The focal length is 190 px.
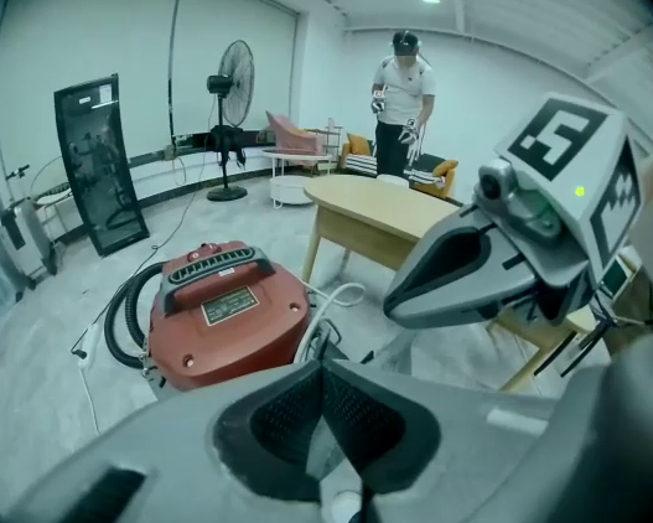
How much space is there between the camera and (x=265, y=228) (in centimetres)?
125.0

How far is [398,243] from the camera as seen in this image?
1.430 feet

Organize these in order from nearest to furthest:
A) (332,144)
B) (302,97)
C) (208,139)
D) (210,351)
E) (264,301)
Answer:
(210,351)
(264,301)
(208,139)
(302,97)
(332,144)

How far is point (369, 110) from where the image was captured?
2745 millimetres

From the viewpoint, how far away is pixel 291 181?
1.678 meters

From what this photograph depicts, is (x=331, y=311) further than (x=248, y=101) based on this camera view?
No

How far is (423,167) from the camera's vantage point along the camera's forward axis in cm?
272.7

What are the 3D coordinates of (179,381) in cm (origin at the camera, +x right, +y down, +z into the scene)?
(-14.4, 11.7, 13.2)

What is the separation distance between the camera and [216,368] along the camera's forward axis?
0.135 metres

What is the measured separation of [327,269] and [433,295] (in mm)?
882

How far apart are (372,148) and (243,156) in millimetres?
2201

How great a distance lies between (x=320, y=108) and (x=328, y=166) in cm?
106.1

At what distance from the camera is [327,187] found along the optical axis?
0.576 metres

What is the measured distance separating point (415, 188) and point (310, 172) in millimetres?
1653

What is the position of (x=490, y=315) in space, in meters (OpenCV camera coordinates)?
(0.102, 0.033, 0.093)

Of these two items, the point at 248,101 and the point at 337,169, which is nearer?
the point at 248,101

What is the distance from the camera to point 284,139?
207.0 cm

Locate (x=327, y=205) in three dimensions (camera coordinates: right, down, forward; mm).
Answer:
(4, -143, 461)

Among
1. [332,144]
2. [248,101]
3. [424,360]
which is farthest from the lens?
[332,144]

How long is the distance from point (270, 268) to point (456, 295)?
206mm

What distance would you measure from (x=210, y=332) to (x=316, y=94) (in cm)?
360.6

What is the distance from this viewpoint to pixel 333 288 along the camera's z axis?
2.915 feet

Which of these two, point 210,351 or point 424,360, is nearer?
point 210,351
